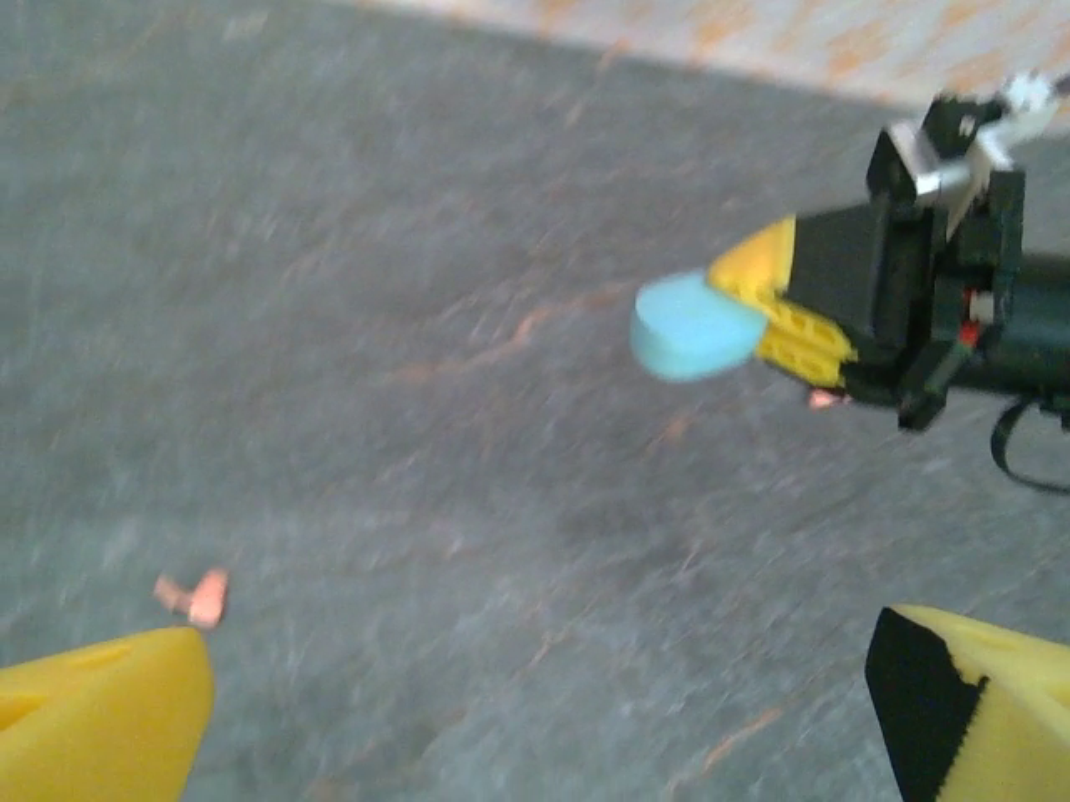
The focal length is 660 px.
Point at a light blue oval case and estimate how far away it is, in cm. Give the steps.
Position in the image: (692, 333)
Opposite edges: (639, 294), (734, 365)
Span in pixels = √((734 - 639)² + (365 - 294)²) = 119 px
Physical span ≈ 4.9 cm
Distance = focal length × physical span / span in pixels = 660 × 4.9 / 119 = 27.2 cm
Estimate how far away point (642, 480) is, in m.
0.39
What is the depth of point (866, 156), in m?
0.59
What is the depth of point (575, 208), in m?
0.47
